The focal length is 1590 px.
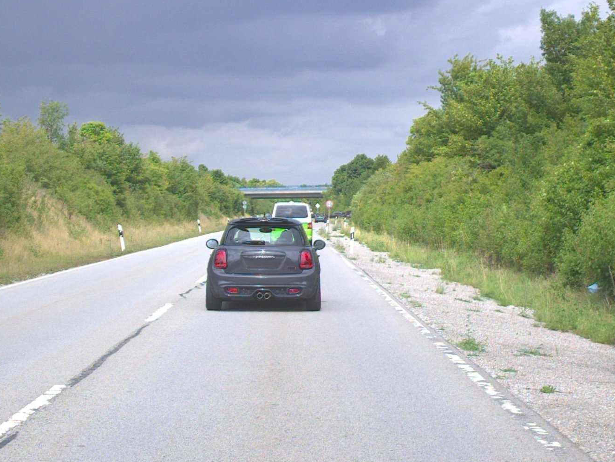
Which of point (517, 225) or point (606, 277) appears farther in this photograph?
point (517, 225)

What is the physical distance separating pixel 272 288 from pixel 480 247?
28.9m

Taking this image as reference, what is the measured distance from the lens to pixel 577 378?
14816 mm

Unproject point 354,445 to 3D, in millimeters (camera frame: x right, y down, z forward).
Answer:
(301, 1368, 10226)

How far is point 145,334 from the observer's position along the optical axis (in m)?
19.3

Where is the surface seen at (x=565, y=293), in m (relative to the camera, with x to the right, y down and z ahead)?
(4.92, 1.17, 30.27)

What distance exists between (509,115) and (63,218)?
836 inches

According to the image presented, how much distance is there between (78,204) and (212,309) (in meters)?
53.3

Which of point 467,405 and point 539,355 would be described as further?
point 539,355

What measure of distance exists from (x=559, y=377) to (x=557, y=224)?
19146 mm

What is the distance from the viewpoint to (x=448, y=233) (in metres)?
58.9

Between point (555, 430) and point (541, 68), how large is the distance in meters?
42.1

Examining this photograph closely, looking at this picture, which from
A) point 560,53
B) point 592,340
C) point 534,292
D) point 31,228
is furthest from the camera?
point 31,228

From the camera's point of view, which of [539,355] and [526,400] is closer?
[526,400]

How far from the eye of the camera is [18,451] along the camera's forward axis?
9886 millimetres

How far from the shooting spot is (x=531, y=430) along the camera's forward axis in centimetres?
1095

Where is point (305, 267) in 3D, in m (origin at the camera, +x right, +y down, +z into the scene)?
(-0.03, 0.51, 22.67)

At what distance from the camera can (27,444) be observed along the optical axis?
33.8ft

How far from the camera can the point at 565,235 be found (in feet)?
110

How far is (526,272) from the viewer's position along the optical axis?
120 ft

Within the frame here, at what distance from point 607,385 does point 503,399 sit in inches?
74.2

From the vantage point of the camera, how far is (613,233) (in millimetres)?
25077

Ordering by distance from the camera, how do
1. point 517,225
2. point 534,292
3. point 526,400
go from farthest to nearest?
point 517,225 > point 534,292 > point 526,400
